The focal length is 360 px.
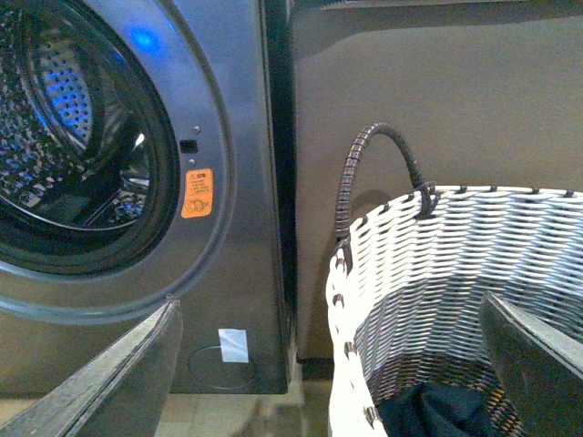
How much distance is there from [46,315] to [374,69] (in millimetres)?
588

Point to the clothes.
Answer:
(438, 411)

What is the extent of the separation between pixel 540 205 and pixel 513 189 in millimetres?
36

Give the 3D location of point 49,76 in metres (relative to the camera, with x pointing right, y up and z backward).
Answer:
(-0.515, 0.310, -0.762)

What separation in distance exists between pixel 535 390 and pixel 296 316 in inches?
21.24

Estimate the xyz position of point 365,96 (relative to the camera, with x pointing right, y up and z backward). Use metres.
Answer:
(0.078, 0.133, -0.383)

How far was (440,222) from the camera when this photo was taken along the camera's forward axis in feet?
1.242

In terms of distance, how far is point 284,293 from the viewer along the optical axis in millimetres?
532

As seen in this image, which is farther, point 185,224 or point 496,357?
point 185,224

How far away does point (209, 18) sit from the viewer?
1.086 ft

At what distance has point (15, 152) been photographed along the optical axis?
2.537 ft

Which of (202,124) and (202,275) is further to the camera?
(202,275)

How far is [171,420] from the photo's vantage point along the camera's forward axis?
642mm

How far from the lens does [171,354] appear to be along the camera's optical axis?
0.301 feet

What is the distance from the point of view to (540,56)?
35.6 centimetres

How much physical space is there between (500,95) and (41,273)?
637mm

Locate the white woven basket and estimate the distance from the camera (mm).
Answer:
[473, 237], 406 mm

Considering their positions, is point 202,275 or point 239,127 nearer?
point 239,127

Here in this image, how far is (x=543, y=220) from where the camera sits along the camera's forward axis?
0.393 m
